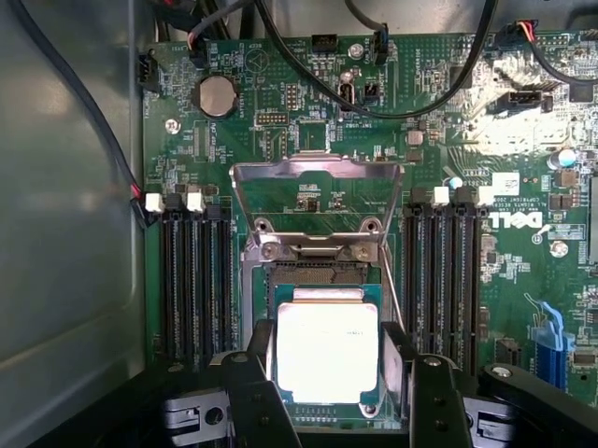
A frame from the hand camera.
<question>The green motherboard at (279, 122) to point (425, 234), how far in mm?</question>
<answer>93 mm</answer>
<question>The small flat square cpu at (327, 346) to the dark square metal-framed socket at (253, 289), how far in mm?</question>
<answer>60 mm</answer>
<question>Point (206, 58) to point (352, 85), how far in mm?</question>
<answer>75 mm</answer>
<question>Point (338, 345) to point (127, 77), how far in mm?</question>
<answer>163 mm</answer>
